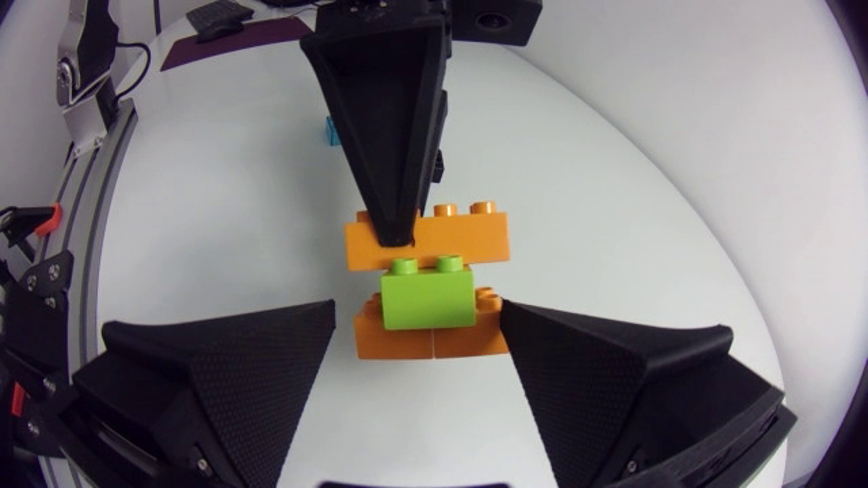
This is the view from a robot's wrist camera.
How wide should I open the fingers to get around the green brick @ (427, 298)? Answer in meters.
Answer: 0.021 meters
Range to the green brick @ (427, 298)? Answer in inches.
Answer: 4.1 inches
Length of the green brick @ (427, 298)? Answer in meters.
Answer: 0.033 meters
